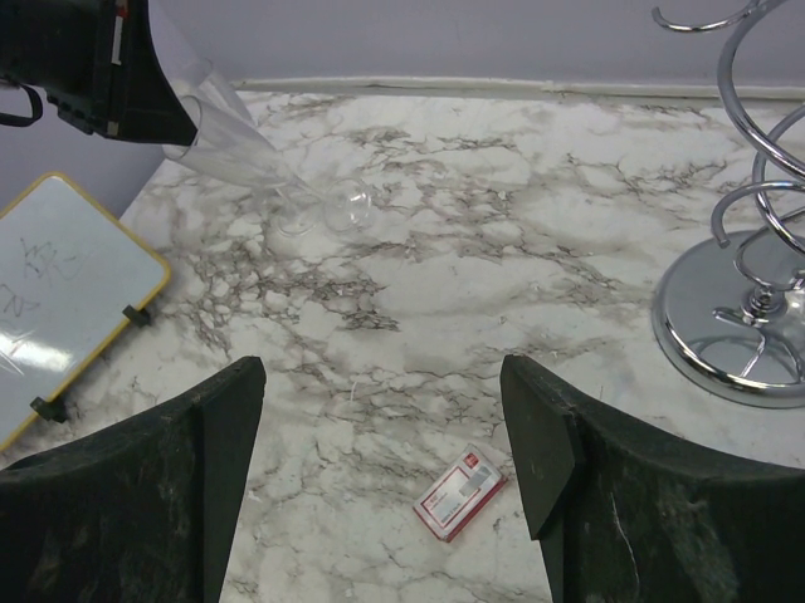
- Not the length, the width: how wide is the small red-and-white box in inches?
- Around 1.5 inches
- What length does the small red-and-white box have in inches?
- Around 2.7 inches
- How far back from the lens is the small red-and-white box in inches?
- Around 15.3 inches
